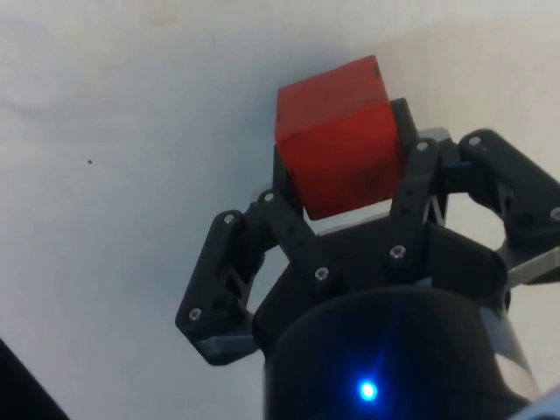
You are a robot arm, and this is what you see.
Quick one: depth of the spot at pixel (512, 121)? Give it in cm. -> 31.3 cm.
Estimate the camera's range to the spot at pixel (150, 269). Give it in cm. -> 41.5 cm.
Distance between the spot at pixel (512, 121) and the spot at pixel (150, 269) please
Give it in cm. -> 27.5 cm.
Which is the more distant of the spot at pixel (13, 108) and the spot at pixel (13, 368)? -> The spot at pixel (13, 368).
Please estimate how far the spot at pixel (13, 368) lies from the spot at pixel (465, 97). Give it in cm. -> 47.1 cm.
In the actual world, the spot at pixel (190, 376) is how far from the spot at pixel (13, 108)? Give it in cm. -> 28.9 cm.
